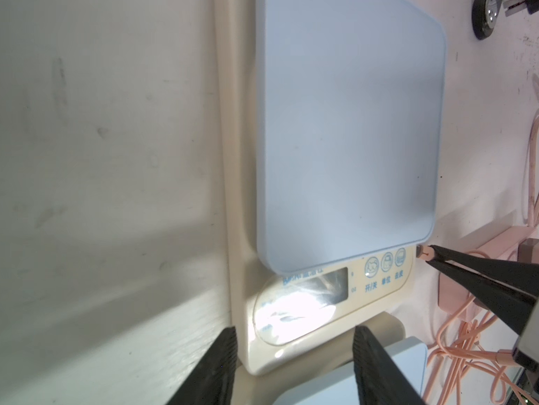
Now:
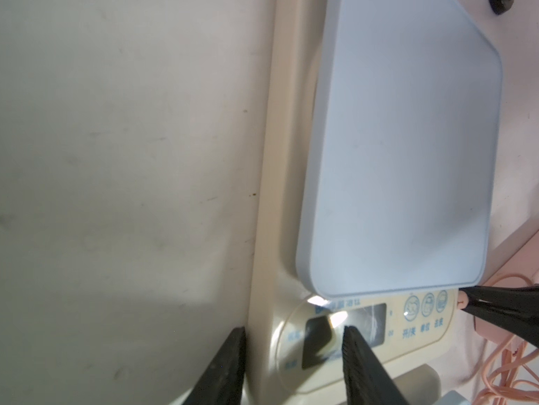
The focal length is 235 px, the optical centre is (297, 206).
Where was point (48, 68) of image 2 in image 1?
[153, 31]
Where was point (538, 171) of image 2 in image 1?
[506, 180]
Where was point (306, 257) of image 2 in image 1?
moved
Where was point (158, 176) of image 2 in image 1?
[211, 119]
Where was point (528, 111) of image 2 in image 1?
[501, 126]
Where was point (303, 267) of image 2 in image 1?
moved
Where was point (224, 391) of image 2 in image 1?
on the gripper
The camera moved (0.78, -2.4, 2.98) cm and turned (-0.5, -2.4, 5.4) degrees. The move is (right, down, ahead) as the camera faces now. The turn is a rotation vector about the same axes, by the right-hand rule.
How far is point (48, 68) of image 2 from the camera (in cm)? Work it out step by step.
In image 1: (153, 31)
Lens distortion: small, but non-square pixels can throw off triangulation
Depth by eye ≈ 6.0 cm
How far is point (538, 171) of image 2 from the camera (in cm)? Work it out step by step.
In image 1: (506, 180)
Lens distortion: small
With the camera's turn undone = (506, 180) rotated by (0.5, 2.4, -5.4) degrees = (521, 156)
Parallax in x = 521 − 538 = -17 px
Pixels from centre = 521 − 297 = 224 px
Depth = (focal length × move right − pixels from centre × move ahead) ÷ parallax = (235 × 0.78 − 224 × 2.98) ÷ (-17) = (183.3 − 667.52) ÷ (-17) = -484.22 ÷ (-17) = 28.5 cm
